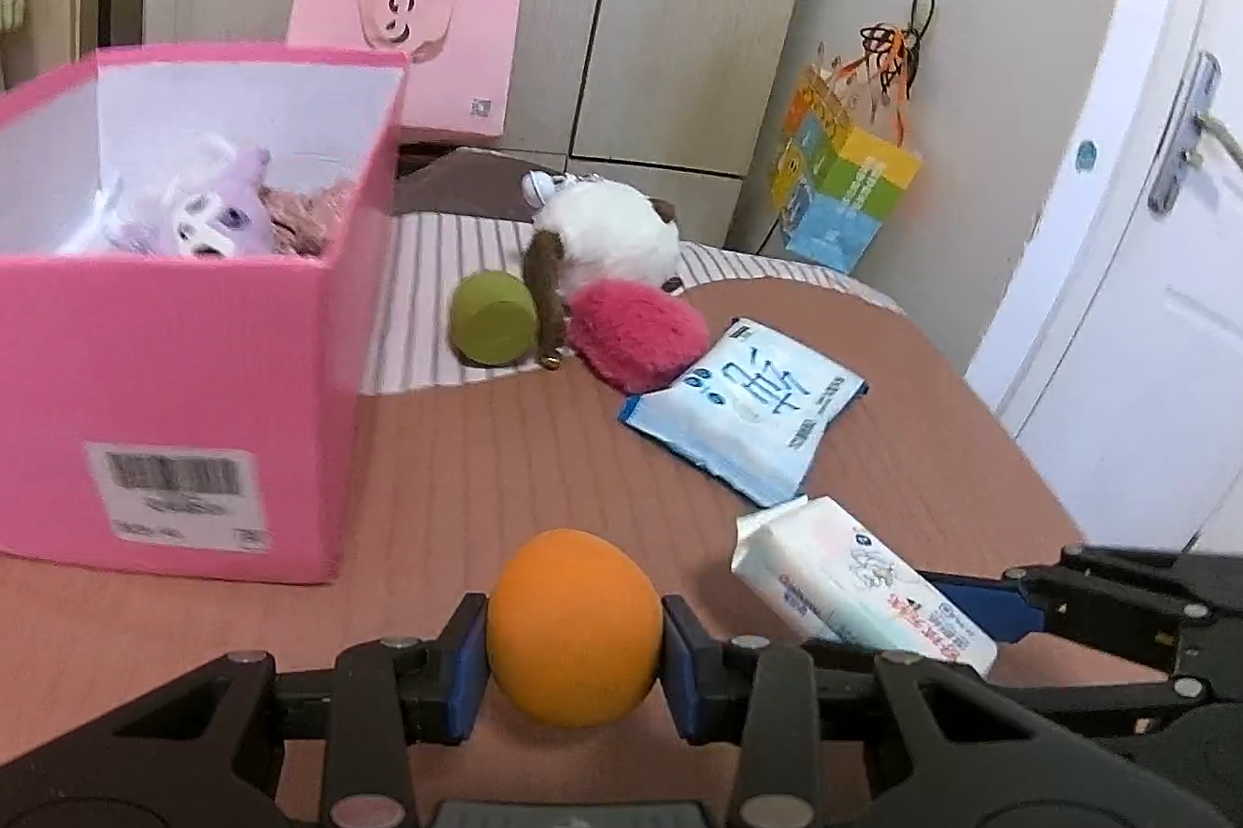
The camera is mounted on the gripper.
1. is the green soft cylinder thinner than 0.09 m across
yes
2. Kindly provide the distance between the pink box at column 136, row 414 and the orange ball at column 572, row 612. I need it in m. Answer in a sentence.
The estimated distance from the orange ball at column 572, row 612 to the pink box at column 136, row 414 is 0.114 m.
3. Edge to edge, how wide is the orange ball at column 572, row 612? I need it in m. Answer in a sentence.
The orange ball at column 572, row 612 has a width of 0.035 m.
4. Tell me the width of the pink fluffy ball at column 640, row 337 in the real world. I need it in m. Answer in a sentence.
A grasp on the pink fluffy ball at column 640, row 337 requires a jaw opening of about 0.060 m.
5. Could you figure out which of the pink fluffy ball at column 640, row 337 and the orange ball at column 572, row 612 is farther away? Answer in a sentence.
Checking the pink fluffy ball at column 640, row 337 against the orange ball at column 572, row 612, the farther from the camera turns out to be the pink fluffy ball.
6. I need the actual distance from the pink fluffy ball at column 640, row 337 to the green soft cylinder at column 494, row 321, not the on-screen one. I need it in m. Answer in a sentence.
In the real scene, the pink fluffy ball at column 640, row 337 and the green soft cylinder at column 494, row 321 are separated by 0.064 m, point to point.
